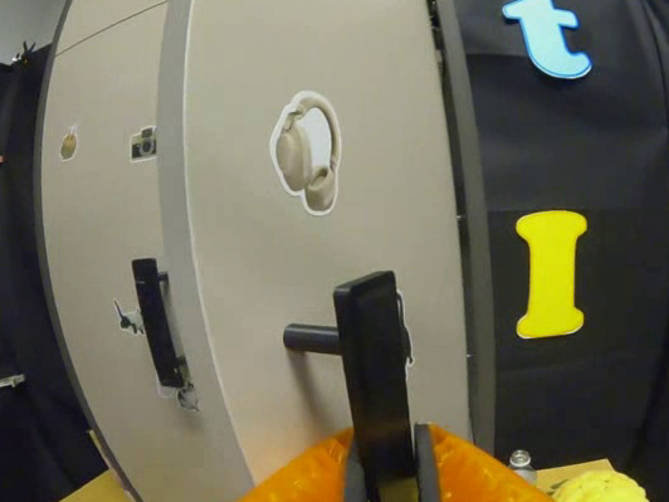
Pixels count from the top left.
Depth estimate for point (569, 79), please. Reply in plain English.
The camera is 67.9 cm from point (569, 79).
Is point (566, 464) or is point (298, 128) the farther one from the camera? Reply in plain English.
Point (566, 464) sits farther back.
Find the depth of point (238, 410). Reply in plain English.
Around 10.6 cm.
Point (630, 215) or point (279, 456), farther from camera? Reply in plain English.
It's point (630, 215).
Let me know the depth of point (648, 88). Reply in plain English.
Somewhere near 63.4 cm.
I want to know how far point (566, 464) is from point (630, 215). Reply in plain English.
About 71.2 cm.
